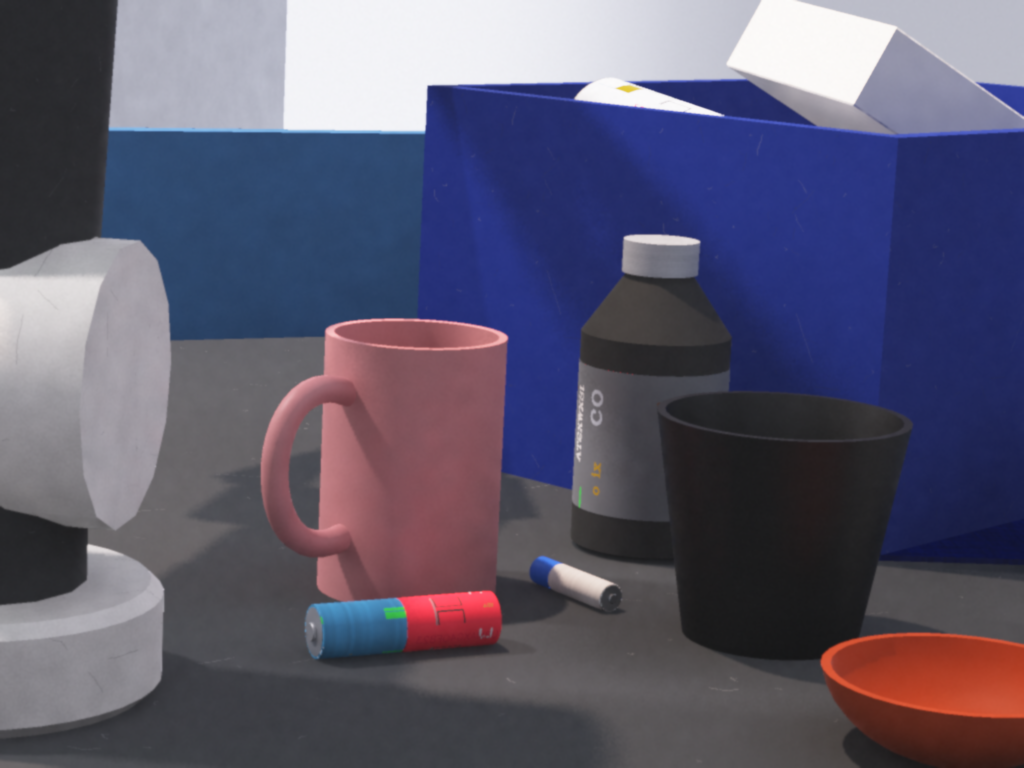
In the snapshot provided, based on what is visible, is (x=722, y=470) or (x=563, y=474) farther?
(x=563, y=474)

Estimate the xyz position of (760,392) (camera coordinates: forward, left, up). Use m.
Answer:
(0.917, -0.091, -0.003)

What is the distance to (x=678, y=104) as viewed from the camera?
3.725 ft

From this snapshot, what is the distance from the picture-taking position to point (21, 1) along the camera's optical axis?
0.74 m

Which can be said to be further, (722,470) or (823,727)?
(722,470)

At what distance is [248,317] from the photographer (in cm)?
148.1

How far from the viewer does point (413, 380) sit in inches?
34.76

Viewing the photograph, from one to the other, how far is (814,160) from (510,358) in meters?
0.19

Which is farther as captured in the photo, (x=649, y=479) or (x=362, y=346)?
(x=649, y=479)

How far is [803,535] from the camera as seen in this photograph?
84.4cm

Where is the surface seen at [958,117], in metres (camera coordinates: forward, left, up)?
(1.124, -0.201, 0.120)

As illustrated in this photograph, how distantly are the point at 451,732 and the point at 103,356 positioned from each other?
156 mm

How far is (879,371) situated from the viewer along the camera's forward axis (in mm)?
983

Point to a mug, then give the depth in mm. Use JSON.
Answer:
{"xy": [398, 459], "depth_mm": 888}

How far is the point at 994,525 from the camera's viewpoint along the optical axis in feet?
3.48

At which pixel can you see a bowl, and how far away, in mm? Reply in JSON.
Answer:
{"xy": [936, 685], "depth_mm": 803}

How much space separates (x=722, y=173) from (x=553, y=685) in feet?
0.95

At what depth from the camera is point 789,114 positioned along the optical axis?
1324 millimetres

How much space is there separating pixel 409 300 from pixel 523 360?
16.24 inches
